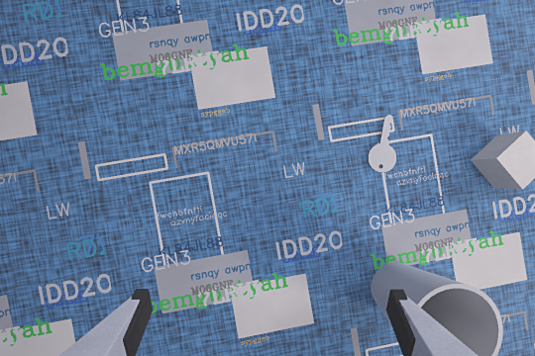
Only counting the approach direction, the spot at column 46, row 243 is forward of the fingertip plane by 135 mm.
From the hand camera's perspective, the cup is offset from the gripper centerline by 104 mm down.
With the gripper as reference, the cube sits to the right.
